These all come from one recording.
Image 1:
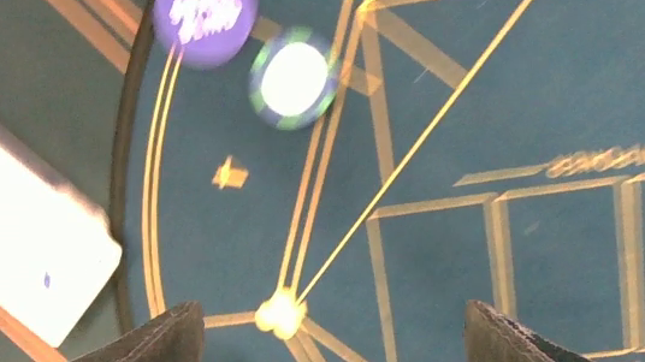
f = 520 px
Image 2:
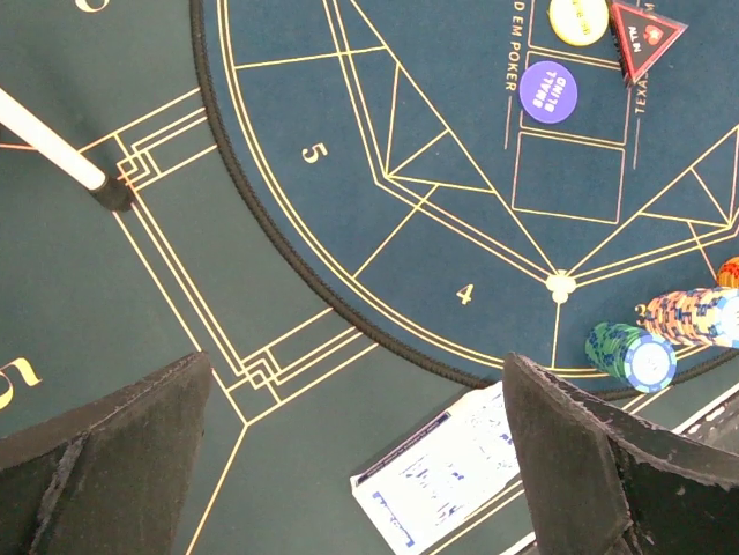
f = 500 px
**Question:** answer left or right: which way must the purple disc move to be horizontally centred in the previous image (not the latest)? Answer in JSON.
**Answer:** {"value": "right"}

